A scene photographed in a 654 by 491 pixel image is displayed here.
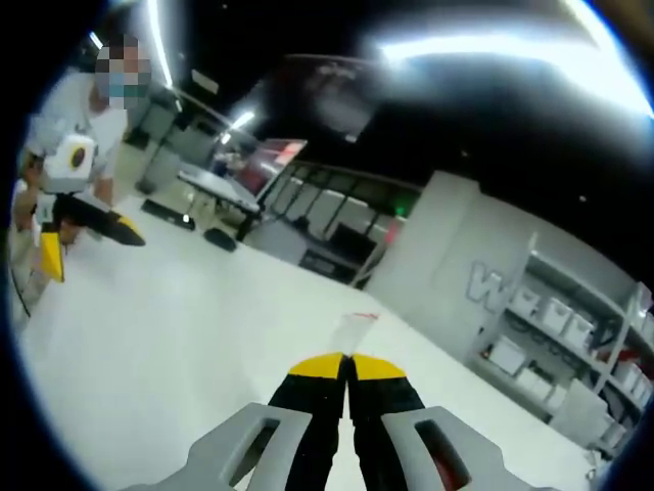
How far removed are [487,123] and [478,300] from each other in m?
2.09

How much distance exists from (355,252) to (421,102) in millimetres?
2286

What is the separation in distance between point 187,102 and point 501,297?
20.637 ft

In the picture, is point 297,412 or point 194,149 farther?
point 194,149

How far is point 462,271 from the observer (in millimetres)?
2494

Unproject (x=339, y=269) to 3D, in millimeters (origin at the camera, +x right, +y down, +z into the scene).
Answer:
(-13, 201, 2750)

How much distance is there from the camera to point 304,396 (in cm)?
6.5

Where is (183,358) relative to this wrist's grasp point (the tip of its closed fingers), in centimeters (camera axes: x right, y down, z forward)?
(-17.3, 5.2, 3.1)

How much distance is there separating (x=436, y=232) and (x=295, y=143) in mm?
2556

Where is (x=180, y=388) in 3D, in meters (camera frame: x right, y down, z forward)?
(-0.145, 0.121, 0.126)

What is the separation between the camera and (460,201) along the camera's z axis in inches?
104.01

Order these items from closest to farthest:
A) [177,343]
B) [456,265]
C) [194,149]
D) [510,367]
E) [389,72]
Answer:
[177,343] → [389,72] → [510,367] → [456,265] → [194,149]

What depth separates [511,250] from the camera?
2.17 metres

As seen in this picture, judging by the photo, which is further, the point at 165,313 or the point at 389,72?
the point at 389,72

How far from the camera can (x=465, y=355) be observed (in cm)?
211.6

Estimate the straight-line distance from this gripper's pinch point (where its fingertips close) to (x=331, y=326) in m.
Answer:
0.38

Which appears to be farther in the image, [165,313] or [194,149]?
[194,149]

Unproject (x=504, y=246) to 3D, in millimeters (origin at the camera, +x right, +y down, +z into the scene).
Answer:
(2141, -101, 2247)

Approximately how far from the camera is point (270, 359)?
0.839ft

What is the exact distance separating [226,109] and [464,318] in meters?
5.70

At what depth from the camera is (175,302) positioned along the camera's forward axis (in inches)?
8.78

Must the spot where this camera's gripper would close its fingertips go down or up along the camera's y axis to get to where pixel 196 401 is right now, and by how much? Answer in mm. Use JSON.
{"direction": "down", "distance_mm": 76}

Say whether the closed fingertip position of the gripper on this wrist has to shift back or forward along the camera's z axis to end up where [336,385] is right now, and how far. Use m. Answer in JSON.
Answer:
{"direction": "back", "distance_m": 0.053}

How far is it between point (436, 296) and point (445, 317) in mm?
306

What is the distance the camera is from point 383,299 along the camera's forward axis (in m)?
2.87

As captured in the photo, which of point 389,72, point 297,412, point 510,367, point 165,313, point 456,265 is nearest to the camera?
point 297,412

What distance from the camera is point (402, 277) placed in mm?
2823
